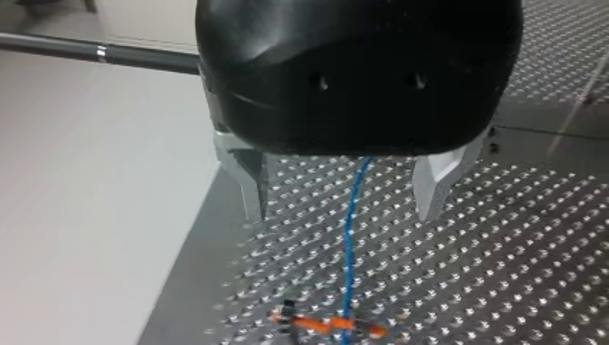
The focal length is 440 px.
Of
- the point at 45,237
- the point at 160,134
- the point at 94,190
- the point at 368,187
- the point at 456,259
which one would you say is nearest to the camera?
the point at 456,259

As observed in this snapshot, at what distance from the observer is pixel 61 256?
1.16 meters

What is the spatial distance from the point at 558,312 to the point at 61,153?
59.19 inches

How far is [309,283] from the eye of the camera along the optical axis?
0.36m

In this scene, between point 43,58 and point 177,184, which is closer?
point 177,184

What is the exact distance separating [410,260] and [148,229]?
1.02m

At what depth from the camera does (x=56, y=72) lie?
69.16 inches

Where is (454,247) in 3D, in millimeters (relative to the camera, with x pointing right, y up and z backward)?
(129, -58, -387)

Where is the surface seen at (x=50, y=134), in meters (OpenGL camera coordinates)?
(-0.882, 0.164, -1.504)

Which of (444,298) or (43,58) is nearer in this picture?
(444,298)

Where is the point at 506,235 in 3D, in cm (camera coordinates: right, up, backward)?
(18.0, -4.8, -40.0)

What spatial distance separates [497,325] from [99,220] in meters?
1.18

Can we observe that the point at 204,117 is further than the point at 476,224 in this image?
Yes

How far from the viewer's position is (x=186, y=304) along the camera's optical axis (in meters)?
0.34

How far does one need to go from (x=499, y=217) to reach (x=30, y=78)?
1.88 metres

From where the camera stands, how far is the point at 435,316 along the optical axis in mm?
340

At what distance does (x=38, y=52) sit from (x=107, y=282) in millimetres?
642

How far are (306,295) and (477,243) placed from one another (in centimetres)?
16.3

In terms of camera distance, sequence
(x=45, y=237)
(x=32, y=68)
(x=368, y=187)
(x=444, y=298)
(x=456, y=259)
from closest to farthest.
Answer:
(x=444, y=298)
(x=456, y=259)
(x=368, y=187)
(x=45, y=237)
(x=32, y=68)

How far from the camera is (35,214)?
1254mm

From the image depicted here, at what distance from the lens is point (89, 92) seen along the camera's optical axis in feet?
5.50

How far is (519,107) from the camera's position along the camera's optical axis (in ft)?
1.76

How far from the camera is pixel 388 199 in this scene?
42.5 centimetres
